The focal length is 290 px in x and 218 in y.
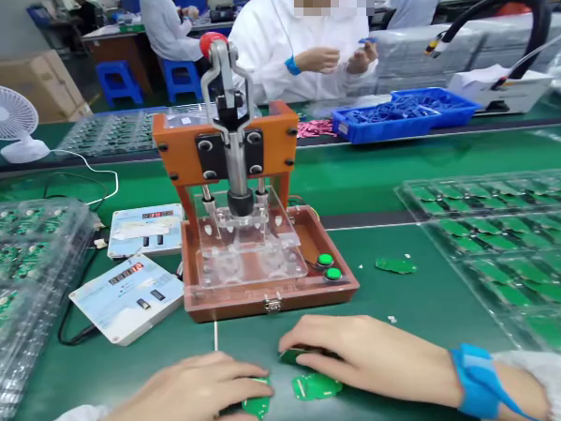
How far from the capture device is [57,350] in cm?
30.2

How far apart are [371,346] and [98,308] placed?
30.9 centimetres

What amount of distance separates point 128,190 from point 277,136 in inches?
18.31

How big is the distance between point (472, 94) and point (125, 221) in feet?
3.04

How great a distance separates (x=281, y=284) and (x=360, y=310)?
12.6 centimetres

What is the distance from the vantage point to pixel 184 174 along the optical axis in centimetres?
26.8

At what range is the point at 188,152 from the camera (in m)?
0.25

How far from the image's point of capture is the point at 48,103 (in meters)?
1.62

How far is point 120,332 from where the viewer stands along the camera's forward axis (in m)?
0.30

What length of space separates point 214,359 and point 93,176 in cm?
62.4

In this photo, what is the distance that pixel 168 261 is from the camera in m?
0.40

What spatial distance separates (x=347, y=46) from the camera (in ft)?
3.09

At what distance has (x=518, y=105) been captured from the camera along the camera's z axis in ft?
2.91

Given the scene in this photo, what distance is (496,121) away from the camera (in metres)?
0.91

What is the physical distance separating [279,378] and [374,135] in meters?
0.67

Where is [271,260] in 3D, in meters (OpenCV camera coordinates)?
(-0.012, 0.079, 0.344)

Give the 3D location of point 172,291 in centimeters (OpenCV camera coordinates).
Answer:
(-13.8, 13.8, 35.3)

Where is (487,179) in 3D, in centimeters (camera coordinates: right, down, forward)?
(36.1, -7.1, 59.8)
